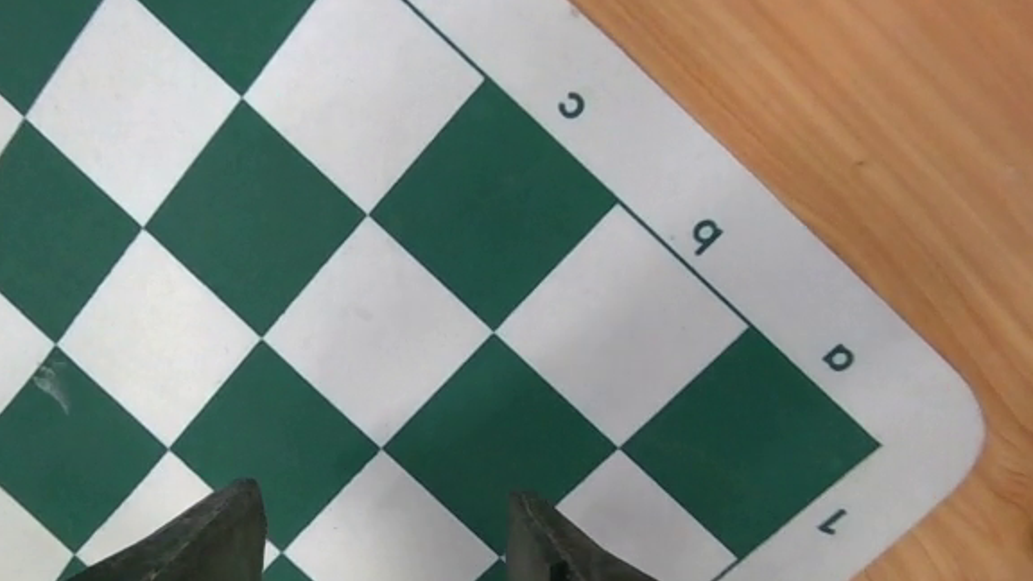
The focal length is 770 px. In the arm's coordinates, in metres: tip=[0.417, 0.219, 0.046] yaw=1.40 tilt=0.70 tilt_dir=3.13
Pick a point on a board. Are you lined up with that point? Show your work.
Board: pixel (311, 237)
Spot straight below the gripper: (402, 467)
Gap right in the picture ≈ -0.019 m
Gap up in the picture ≈ 0.052 m
Picture right, in the arm's axes = (cos(yaw), sin(yaw)) = (cos(1.40), sin(1.40)) = (0.170, 0.985)
Picture up, in the arm's axes = (-sin(yaw), cos(yaw)) = (-0.985, 0.170)
Move = gap right · picture right + gap up · picture up = -0.019 · (0.170, 0.985) + 0.052 · (-0.985, 0.170) = (-0.054, -0.010) m
Goal = tip + move = (0.417, 0.219) + (-0.054, -0.010) = (0.363, 0.209) m
Length of the move = √((-0.054)² + (-0.010)²) = 0.055 m
Lined up (within 0.02 m)? 0.055 ≥ 0.02, so no
